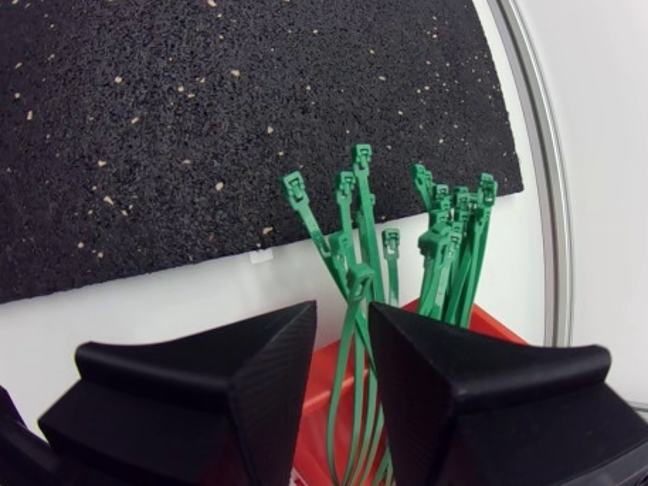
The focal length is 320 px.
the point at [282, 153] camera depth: 19 centimetres
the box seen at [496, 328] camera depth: 17 centimetres
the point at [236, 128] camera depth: 18 centimetres
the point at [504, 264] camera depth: 33 centimetres
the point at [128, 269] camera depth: 15 centimetres
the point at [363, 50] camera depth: 22 centimetres
